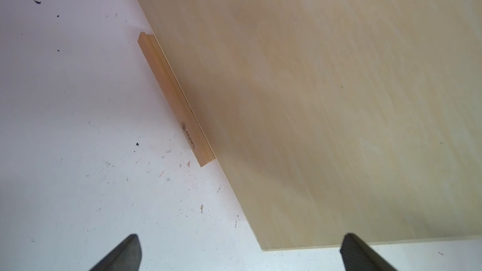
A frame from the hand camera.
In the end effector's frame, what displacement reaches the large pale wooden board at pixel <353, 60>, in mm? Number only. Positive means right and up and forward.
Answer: (78, 62, 87)
